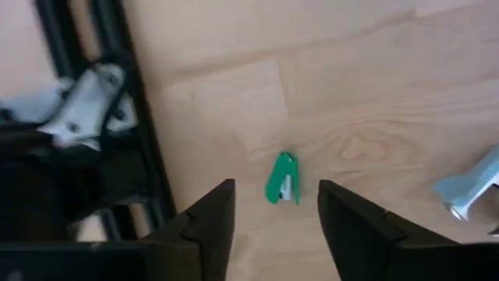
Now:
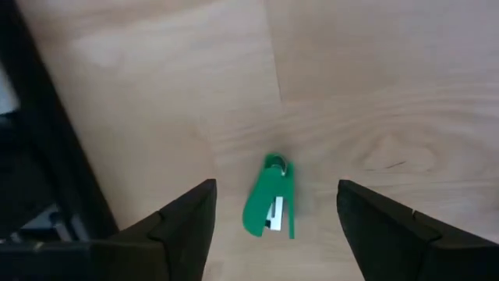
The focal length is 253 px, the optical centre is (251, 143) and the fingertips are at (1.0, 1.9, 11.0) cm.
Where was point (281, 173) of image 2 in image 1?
[289, 161]
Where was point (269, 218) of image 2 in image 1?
[282, 191]
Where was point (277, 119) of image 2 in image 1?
[287, 129]
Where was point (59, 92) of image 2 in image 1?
[152, 117]
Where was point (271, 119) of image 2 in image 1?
[283, 129]
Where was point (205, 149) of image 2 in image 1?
[241, 152]
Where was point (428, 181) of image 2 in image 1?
[383, 166]
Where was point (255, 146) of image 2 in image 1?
[273, 147]
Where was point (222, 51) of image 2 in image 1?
[253, 91]
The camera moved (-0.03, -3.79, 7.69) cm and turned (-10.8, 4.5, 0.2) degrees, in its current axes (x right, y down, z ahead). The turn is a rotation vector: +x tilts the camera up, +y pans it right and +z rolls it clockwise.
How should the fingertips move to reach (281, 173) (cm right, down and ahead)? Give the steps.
In image 1: (289, 161)
Lens distortion: small
Corrected for the turn = (289, 161) rotated by (10.8, -4.5, -0.2) degrees = (269, 113)
Shift in y = 113 - 173 = -60 px
Pixels from centre = 113 - 143 = -30 px
Depth = (focal length * move down - pixels from centre * move ahead) / shift = (253 * (-3.79) - (-30) * 7.69) / (-60) = (-958.87 - (-230.7)) / (-60) = -728.17 / (-60) = 12.1 cm
Right of the camera = (x - centre x) * depth / focal length = (281 - 251) * 12.1 / 253 = 1.4 cm
Down from the camera = (y - centre y) * depth / focal length = (173 - 143) * 12.1 / 253 = 1.4 cm
Offset = (right, down, depth) - fingertips = (1.4, 1.4, 12.1) - (1.0, 1.9, 11.0) = (0.4, -0.5, 1.1) cm
Between the fingers? maybe
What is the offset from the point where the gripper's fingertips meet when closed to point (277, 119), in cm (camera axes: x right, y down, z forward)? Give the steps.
In image 1: (287, 129)
Lens distortion: small
Corrected for the turn = (287, 129) rotated by (10.8, -4.5, -0.2) degrees = (267, 80)
Shift in y = 80 - 119 = -39 px
Pixels from centre = 80 - 143 = -63 px
Depth = (focal length * move down - pixels from centre * move ahead) / shift = (253 * (-3.79) - (-63) * 7.69) / (-39) = (-958.87 - (-484.47)) / (-39) = -474.4 / (-39) = 12.2 cm
Right of the camera = (x - centre x) * depth / focal length = (277 - 251) * 12.2 / 253 = 1.3 cm
Down from the camera = (y - centre y) * depth / focal length = (119 - 143) * 12.2 / 253 = -1.2 cm
Offset = (right, down, depth) - fingertips = (1.3, -1.2, 12.2) - (1.0, 1.9, 11.0) = (0.3, -3.1, 1.2) cm
Between the fingers? no
